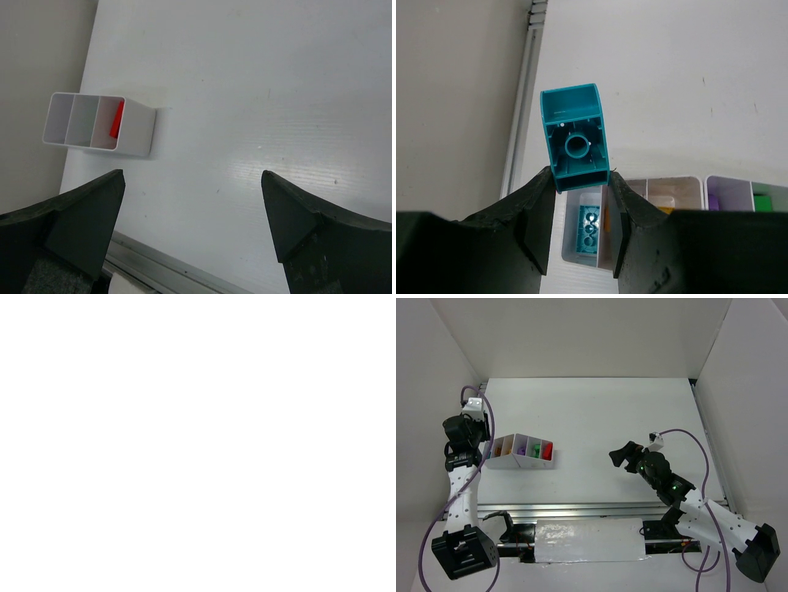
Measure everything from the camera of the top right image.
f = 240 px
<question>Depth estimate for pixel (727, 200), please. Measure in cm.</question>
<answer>about 26.2 centimetres</answer>
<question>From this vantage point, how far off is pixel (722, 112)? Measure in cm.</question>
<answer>about 37.1 centimetres</answer>
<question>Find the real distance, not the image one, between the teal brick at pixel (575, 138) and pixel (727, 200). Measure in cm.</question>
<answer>about 20.7 centimetres</answer>
